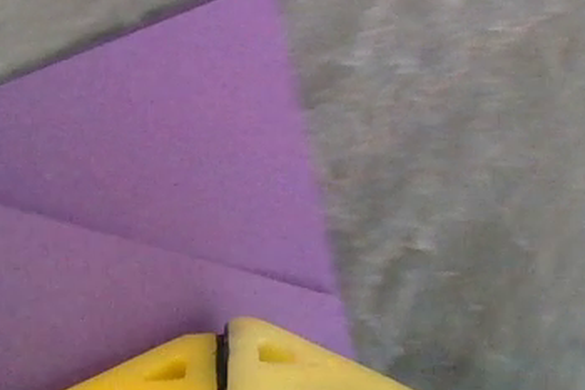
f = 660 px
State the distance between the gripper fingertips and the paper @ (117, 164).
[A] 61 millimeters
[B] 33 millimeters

[B]

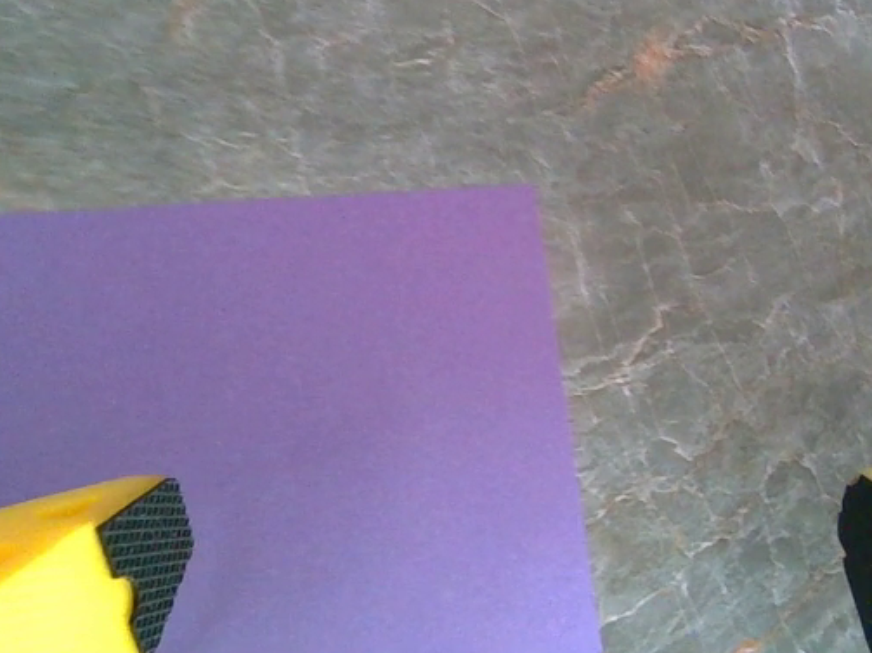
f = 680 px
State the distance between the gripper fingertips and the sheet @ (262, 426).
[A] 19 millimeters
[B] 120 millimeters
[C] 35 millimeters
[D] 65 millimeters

[D]

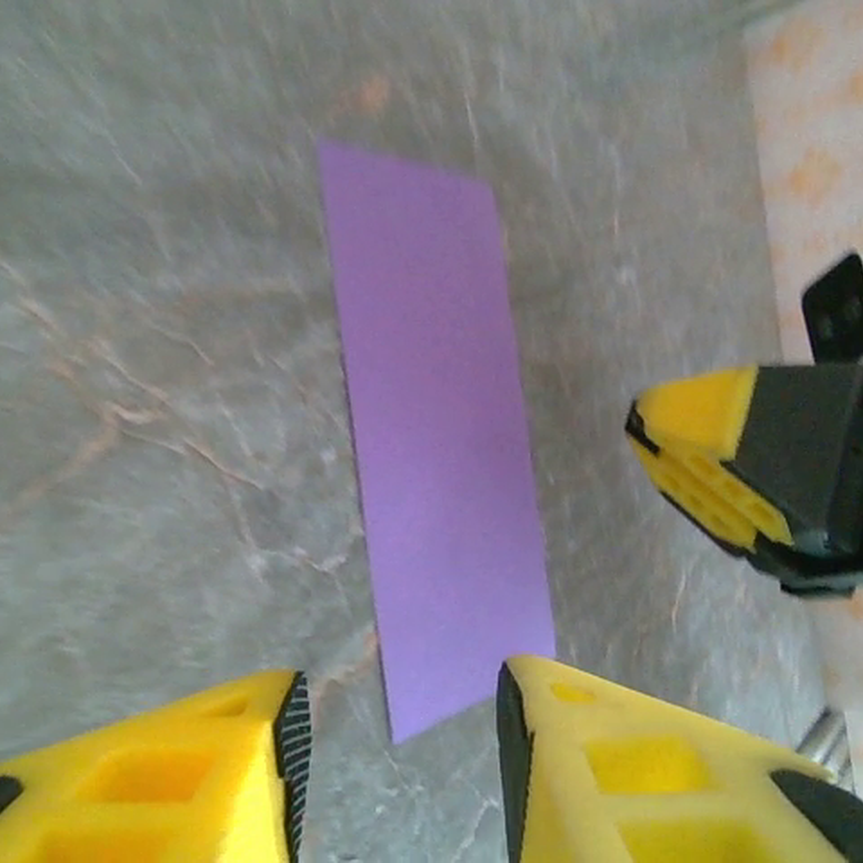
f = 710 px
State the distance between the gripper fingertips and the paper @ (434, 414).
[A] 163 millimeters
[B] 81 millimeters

[A]

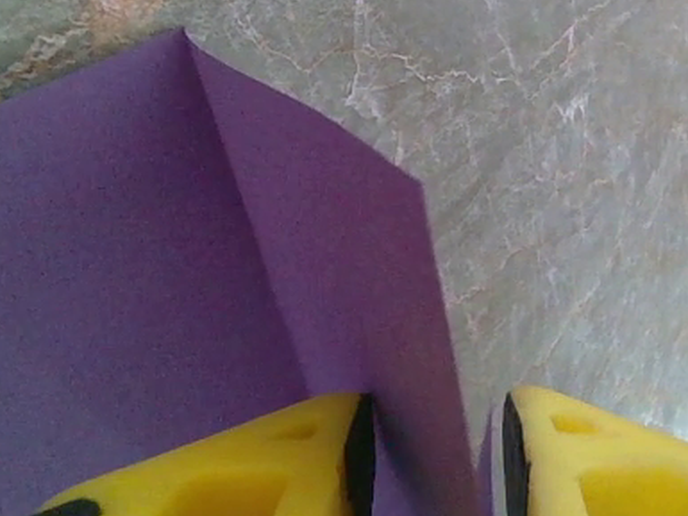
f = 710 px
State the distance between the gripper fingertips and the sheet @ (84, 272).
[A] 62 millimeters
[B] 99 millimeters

[A]

